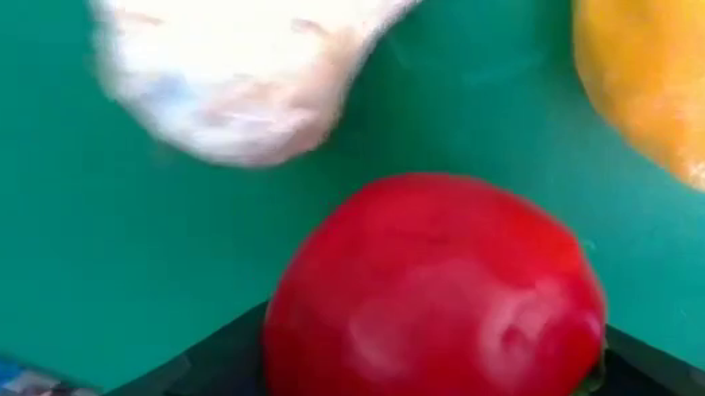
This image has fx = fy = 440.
**Question:** From the camera's view, does putting your hand on the right side of the whitish bulb and pushing move the whitish bulb toward the red round fruit @ (434, 321)?
**Answer:** no

**Question:** Is this statement false or true: the whitish bulb is not to the left of the yellow-orange fruit @ (694, 81)?
**Answer:** false

